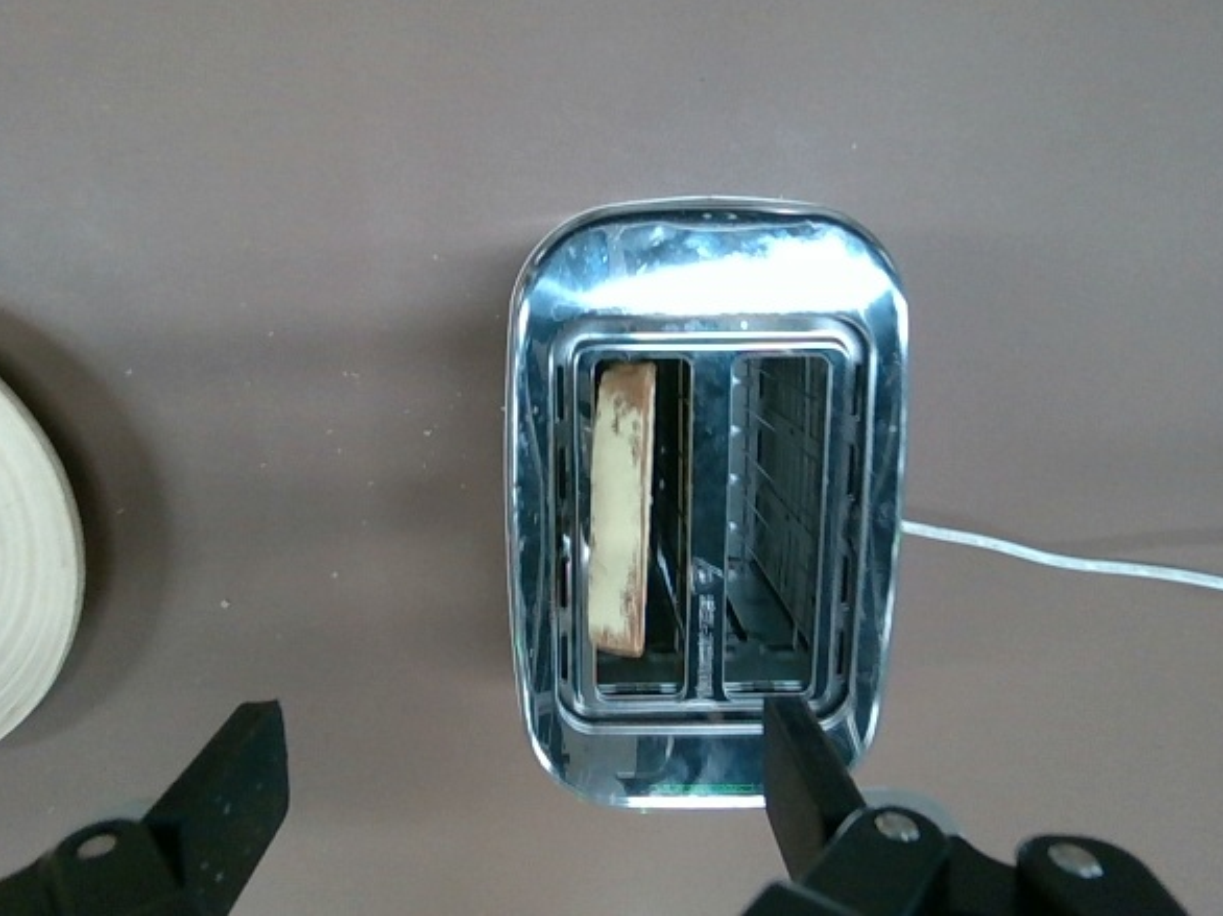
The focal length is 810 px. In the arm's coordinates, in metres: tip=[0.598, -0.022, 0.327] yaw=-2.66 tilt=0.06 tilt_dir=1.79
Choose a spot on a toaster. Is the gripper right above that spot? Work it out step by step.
Toaster: at (710, 280)
Going straight down, the gripper lands at: (552, 510)
Gap right in the picture: about 0.058 m
Gap up in the picture: about 0.086 m
Picture right, in the arm's axes = (cos(yaw), sin(yaw)) = (cos(-2.66), sin(-2.66)) = (-0.886, -0.463)
Picture up, in the arm's axes = (-sin(yaw), cos(yaw)) = (0.463, -0.886)
Move = gap right * picture right + gap up * picture up = 0.058 * (-0.886, -0.463) + 0.086 * (0.463, -0.886) = (-0.012, -0.103) m
New position = tip + move = (0.598, -0.022) + (-0.012, -0.103) = (0.586, -0.125) m
Length of the move = sqrt((-0.012)^2 + (-0.103)^2) = 0.104 m
Lined up (within 0.02 m)? 0.104 >= 0.02, so no
